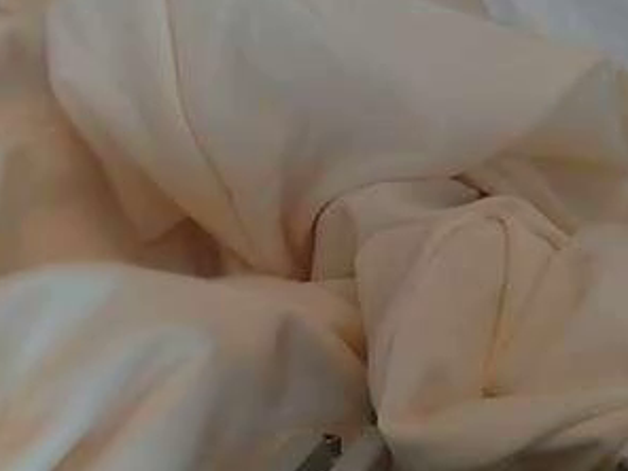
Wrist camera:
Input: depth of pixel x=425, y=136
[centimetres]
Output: around 21.6 centimetres
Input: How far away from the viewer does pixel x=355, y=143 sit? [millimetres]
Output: around 220 millimetres
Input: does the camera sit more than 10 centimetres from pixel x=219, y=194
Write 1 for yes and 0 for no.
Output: 1
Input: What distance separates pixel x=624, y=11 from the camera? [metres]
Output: around 0.798 metres
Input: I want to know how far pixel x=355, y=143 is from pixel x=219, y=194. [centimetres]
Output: around 4.1 centimetres
